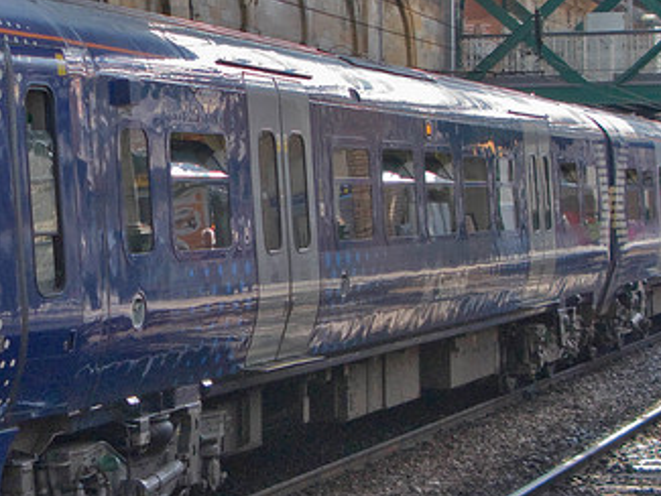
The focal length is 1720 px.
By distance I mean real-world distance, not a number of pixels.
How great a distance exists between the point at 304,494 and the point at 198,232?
260 centimetres

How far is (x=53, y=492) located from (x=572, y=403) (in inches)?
368

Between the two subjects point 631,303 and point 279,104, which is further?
point 631,303

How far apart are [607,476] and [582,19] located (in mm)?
39468

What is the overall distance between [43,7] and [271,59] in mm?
2905

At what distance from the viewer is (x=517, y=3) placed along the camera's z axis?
42230 mm

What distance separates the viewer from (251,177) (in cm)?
1042

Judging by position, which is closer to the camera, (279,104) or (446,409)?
(279,104)

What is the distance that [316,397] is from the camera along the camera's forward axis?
12692 mm

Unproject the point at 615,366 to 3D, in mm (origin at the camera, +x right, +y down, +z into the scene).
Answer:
(3319, 1396, 20443)

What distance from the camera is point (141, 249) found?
8950mm

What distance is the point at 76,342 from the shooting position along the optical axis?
8.22 metres

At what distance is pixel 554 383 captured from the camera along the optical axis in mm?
18432

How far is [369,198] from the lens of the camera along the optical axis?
12411 mm

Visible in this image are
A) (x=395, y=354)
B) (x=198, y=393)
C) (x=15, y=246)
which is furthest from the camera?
(x=395, y=354)

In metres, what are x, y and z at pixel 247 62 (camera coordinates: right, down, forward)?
(-0.52, -1.16, 10.76)

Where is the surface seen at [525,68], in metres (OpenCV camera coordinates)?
(5.56, -5.15, 49.96)

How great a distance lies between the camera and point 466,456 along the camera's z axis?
44.2 feet

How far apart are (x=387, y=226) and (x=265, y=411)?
1.76m

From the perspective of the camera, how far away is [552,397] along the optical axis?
687 inches

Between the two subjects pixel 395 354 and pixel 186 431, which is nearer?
pixel 186 431

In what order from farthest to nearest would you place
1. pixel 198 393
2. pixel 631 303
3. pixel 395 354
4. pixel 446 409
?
pixel 631 303 > pixel 446 409 > pixel 395 354 > pixel 198 393

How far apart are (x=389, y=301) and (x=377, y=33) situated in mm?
22108
